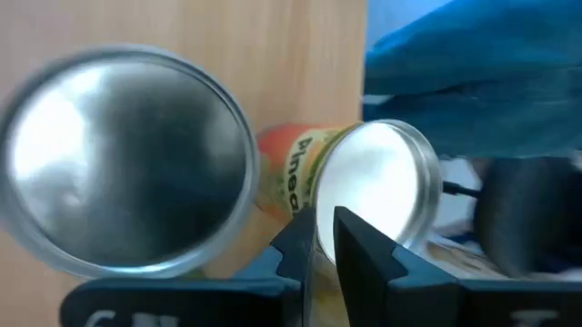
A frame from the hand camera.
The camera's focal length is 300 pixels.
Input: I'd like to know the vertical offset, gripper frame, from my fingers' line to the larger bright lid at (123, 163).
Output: up by 0.027 metres
